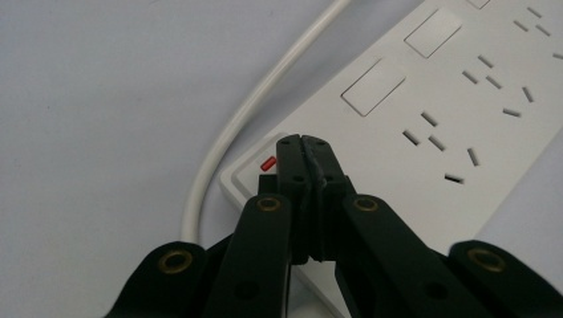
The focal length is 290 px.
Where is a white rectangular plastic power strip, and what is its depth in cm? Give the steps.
Position in the image: (437, 115)
Endpoints: (359, 57), (493, 213)
Size in the image = sqrt((493 - 359)^2 + (213 - 57)^2) = 206 px
True size ≈ 8.4 cm
Distance = focal length * true size / size in the image = 290 * 8.4 / 206 = 11.8 cm
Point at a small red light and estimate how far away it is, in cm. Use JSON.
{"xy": [270, 162], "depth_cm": 10.8}
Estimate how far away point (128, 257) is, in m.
0.121
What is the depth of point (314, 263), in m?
0.097
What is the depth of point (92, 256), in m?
0.120
